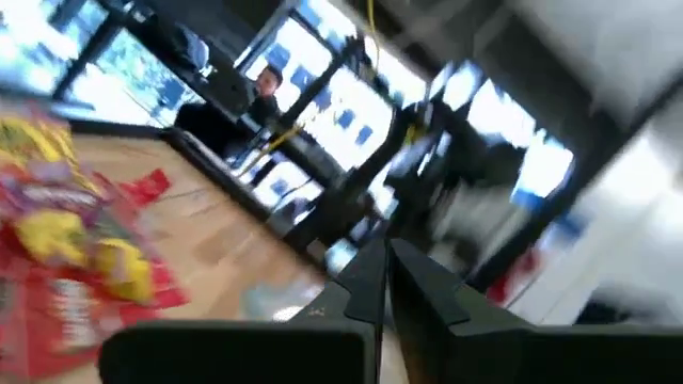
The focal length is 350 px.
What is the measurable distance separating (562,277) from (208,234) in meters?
2.481

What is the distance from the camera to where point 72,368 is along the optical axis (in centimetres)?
23.8

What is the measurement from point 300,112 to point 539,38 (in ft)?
4.330

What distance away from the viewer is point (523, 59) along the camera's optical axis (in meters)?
1.801

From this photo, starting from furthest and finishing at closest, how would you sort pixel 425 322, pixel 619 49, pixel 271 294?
pixel 619 49 → pixel 271 294 → pixel 425 322

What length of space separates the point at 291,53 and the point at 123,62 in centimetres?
126.8

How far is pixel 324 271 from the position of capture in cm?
77.1

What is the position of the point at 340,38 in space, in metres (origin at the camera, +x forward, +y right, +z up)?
(2.015, -0.022, 0.912)

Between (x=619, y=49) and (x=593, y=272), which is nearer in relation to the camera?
(x=619, y=49)

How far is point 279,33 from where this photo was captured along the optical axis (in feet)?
6.856

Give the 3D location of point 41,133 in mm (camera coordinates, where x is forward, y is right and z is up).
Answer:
(363, -323, 65)

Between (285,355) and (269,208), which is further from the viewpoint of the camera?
(269,208)

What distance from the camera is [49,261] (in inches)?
10.48

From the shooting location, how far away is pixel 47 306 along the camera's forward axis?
0.799 feet

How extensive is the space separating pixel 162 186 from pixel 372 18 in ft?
5.764

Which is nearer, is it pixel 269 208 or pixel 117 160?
pixel 117 160

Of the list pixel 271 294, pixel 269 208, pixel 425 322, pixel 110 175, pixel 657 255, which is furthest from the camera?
pixel 657 255

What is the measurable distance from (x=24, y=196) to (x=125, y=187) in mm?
158

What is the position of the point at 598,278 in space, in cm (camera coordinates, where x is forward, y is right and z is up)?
(224.4, 166.4, -55.4)

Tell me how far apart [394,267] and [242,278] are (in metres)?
0.456

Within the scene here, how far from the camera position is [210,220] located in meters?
0.574

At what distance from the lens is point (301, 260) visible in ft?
2.401

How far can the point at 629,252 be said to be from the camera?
2.212 meters
